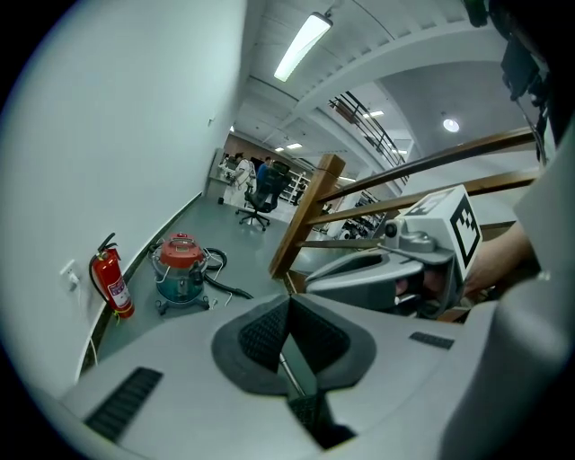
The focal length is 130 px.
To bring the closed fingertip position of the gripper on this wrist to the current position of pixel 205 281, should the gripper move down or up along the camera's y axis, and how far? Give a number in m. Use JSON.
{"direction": "down", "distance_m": 0.360}

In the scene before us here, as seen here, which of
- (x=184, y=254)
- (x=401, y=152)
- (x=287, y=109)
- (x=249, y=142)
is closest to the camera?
(x=184, y=254)

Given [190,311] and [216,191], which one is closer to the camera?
[190,311]

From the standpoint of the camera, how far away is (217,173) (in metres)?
2.552

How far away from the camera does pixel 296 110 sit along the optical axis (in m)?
2.248

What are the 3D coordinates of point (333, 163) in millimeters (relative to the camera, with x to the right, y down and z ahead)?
(382, -528, 987)

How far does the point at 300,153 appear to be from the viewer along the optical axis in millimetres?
4967

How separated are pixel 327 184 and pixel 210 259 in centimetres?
125.2

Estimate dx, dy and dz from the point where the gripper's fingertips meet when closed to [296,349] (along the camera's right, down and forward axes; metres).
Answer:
(0.067, 0.771, 0.638)

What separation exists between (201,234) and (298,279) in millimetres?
1228

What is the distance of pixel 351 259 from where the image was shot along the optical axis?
146 mm

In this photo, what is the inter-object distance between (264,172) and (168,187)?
1.299 m

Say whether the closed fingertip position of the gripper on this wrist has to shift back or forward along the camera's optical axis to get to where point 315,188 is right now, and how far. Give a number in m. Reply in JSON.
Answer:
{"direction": "forward", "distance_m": 0.960}

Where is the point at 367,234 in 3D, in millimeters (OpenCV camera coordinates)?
(2913, 149, 4394)

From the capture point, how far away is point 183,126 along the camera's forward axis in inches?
32.03

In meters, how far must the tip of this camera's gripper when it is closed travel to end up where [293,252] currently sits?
1.169

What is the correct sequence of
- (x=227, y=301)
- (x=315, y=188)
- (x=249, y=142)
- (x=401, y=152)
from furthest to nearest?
(x=249, y=142) → (x=401, y=152) → (x=315, y=188) → (x=227, y=301)

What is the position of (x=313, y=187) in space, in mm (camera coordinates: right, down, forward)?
(229, -360, 1101)

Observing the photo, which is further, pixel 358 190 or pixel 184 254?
pixel 358 190

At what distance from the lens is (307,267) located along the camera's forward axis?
201.4 centimetres

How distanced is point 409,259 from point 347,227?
4.463 metres

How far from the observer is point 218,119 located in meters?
1.637

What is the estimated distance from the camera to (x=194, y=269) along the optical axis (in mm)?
580

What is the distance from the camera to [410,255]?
90 millimetres

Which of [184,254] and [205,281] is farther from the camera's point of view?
[205,281]

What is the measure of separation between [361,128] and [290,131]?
217.1cm

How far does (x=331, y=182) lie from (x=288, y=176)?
1153 mm
